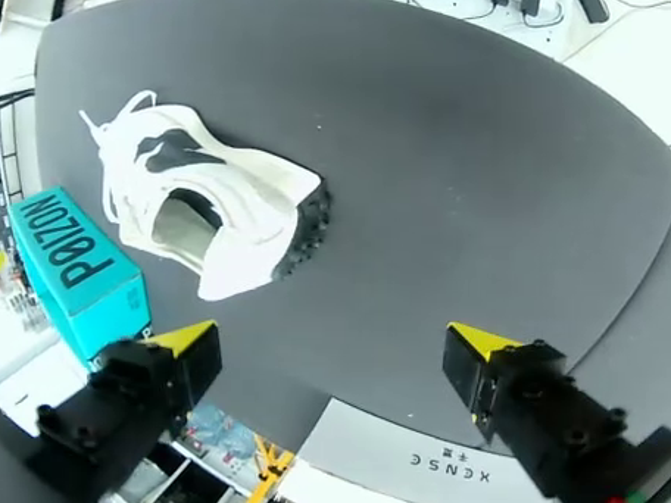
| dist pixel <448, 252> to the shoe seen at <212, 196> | 0.180 m |
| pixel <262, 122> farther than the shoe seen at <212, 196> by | 0.057 m |
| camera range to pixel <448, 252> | 0.236 m |
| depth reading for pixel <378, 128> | 0.215 m |
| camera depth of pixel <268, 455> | 1.780 m |
